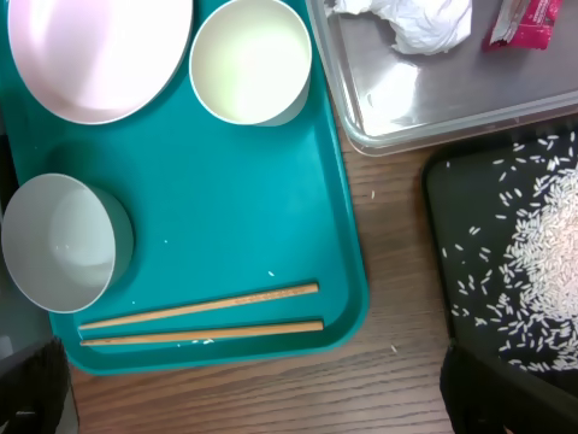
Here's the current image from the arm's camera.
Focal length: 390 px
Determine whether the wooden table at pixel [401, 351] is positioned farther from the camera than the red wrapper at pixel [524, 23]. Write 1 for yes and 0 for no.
1
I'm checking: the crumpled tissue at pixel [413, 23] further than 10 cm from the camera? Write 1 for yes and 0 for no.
1
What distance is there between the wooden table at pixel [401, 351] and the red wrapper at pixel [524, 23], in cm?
Roughly 24.1 cm.
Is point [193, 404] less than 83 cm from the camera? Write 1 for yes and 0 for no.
1
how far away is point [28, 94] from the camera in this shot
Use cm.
Roughly 36.1 cm.
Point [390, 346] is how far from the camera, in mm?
Roughly 323 mm.
